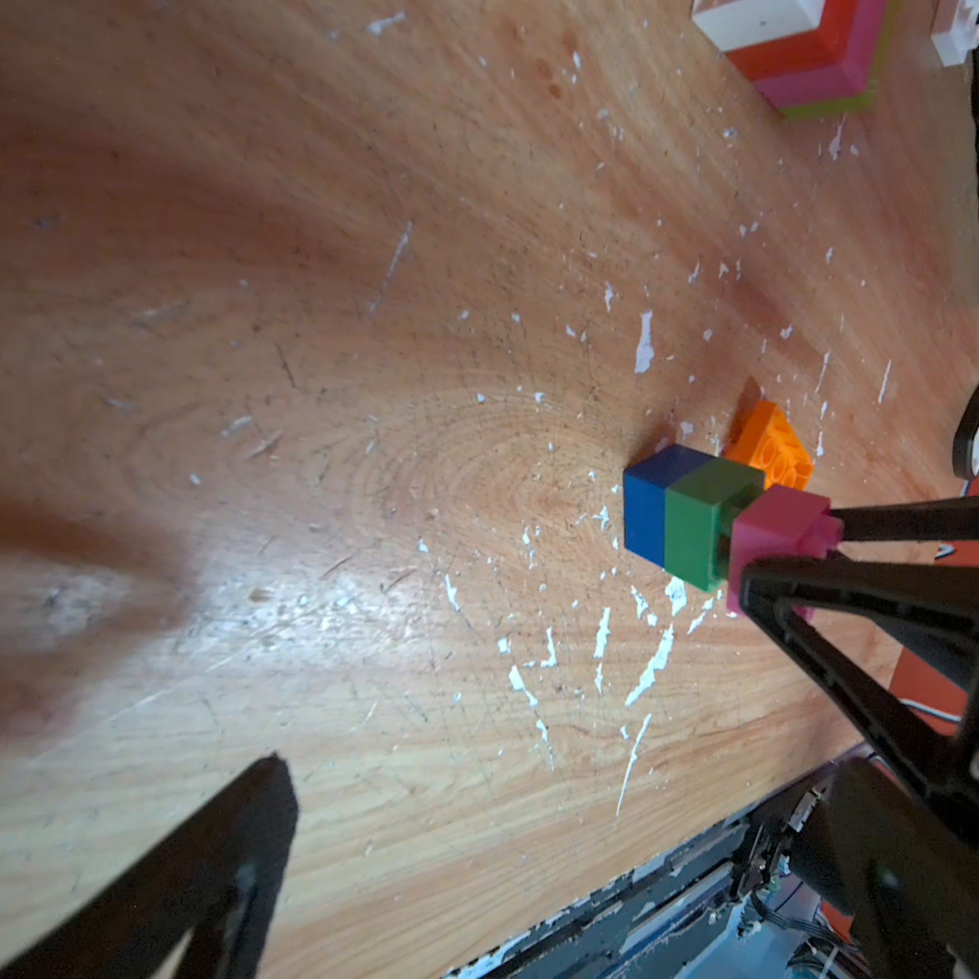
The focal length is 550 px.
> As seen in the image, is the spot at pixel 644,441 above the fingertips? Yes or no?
Yes.
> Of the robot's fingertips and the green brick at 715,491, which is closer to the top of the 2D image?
The green brick at 715,491 is nearer the top of the 2D image than the robot's fingertips.
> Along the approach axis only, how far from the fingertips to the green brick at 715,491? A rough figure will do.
The approach-axis offset between the TCP and the green brick at 715,491 is 0.10 m.
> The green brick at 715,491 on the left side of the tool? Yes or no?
No.
